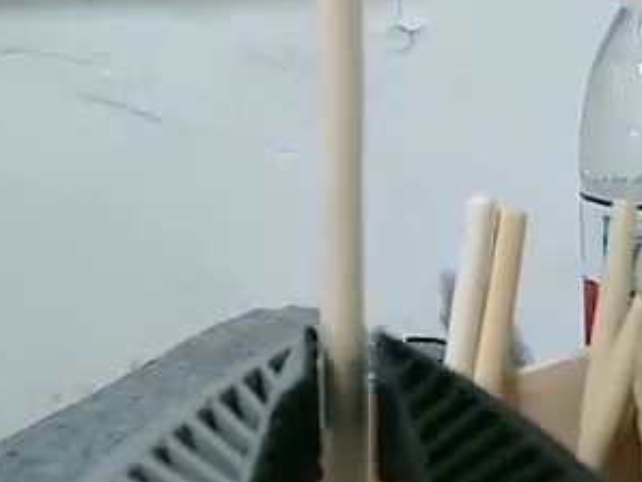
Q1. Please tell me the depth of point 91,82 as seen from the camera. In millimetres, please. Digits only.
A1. 685

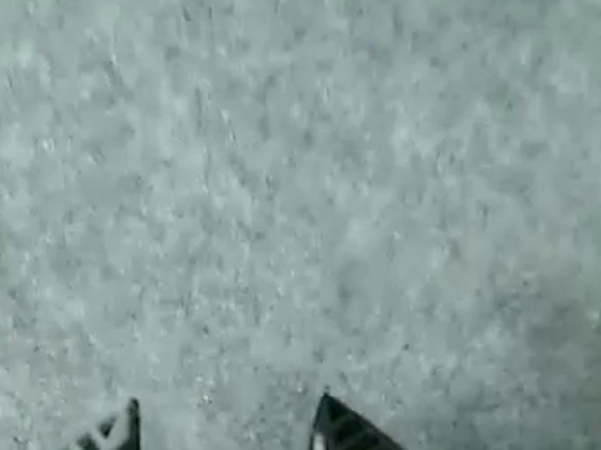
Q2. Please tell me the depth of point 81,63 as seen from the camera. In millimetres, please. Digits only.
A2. 193

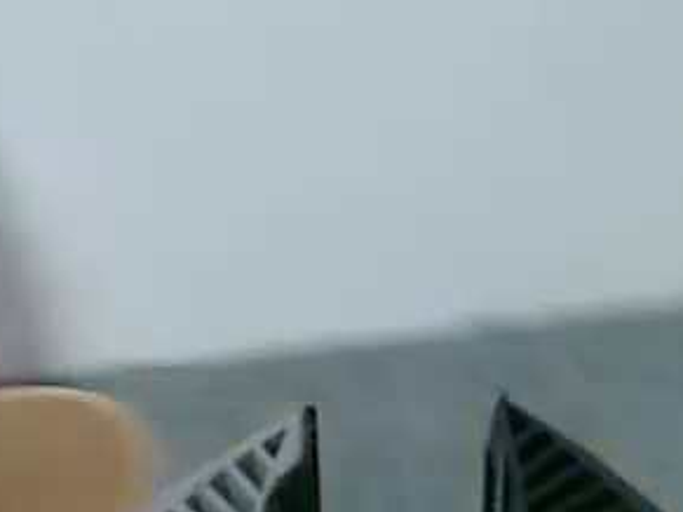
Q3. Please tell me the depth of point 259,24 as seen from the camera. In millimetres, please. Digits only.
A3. 489

